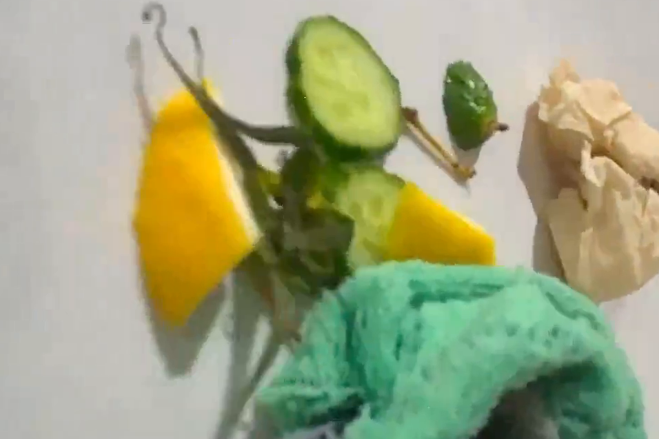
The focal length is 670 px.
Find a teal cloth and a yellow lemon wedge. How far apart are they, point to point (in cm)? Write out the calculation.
Teal cloth: pixel (411, 351), depth ≈ 10.8 cm
Yellow lemon wedge: pixel (196, 228), depth ≈ 9.2 cm
Difference in the image plane ≈ 3.6 cm
Depth difference = 10.8 - 9.2 = 1.6 cm
Total distance = √(difference in the image plane² + depth difference²) = √(3.6² + 1.6²) = 3.9 cm
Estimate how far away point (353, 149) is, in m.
0.127
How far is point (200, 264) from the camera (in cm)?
9.2
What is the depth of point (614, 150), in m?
0.184
